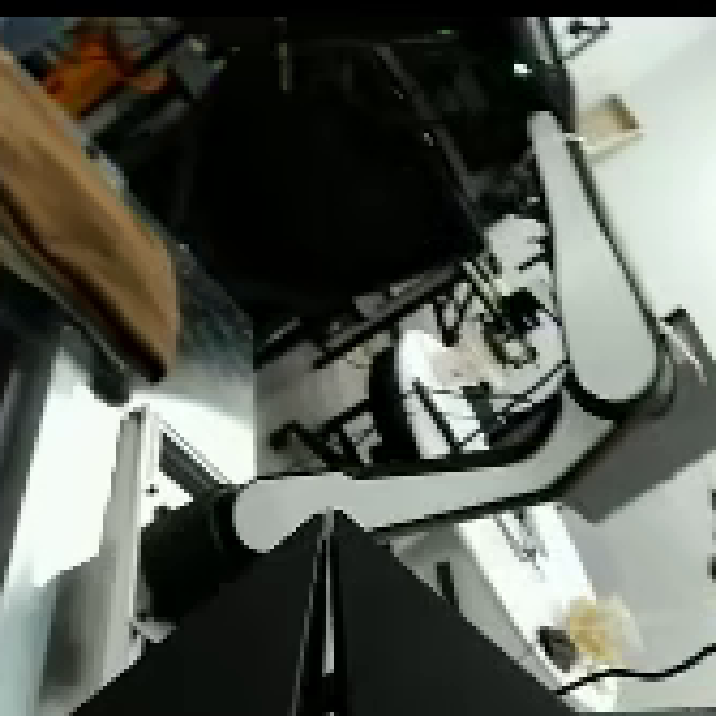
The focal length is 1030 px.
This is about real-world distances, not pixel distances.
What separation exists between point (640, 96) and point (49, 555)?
512.2cm

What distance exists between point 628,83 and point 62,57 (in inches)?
139.22

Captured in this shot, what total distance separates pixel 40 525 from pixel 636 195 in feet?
15.093

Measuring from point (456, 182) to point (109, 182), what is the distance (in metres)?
0.778

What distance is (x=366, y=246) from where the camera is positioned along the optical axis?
172.0cm

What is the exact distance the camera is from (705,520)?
374.3 centimetres

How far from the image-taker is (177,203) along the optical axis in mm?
1704

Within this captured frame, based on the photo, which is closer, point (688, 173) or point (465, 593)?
point (465, 593)

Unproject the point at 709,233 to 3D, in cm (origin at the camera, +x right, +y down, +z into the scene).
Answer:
(154.1, -54.5, 458.9)

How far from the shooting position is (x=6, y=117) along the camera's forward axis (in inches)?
33.03

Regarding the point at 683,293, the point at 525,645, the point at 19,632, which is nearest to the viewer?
the point at 19,632

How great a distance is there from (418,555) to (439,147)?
25.95 inches

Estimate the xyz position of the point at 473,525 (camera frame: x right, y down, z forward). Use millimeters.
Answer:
(191, 276, 1697)

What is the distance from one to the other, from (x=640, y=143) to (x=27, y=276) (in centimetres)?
469.2

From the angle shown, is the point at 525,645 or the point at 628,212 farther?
the point at 628,212

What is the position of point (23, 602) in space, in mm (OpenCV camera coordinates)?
(-217, 159, 658)

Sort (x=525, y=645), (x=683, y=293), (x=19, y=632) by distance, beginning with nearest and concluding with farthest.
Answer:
(x=19, y=632), (x=525, y=645), (x=683, y=293)

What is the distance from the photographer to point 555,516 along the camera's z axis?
225.1cm

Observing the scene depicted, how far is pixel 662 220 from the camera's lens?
4.780 metres

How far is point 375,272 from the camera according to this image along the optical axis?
68.69 inches

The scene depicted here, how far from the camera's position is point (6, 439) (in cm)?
73.5

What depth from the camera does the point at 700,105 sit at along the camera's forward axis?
16.620 feet
